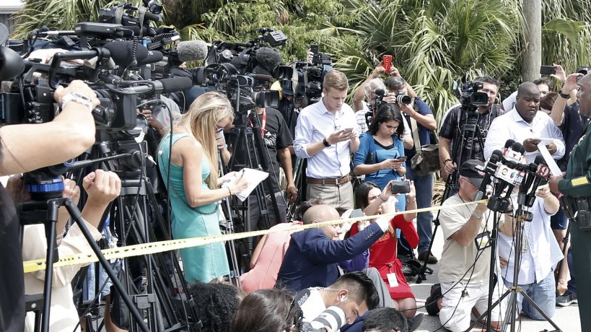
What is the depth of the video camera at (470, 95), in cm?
686.7
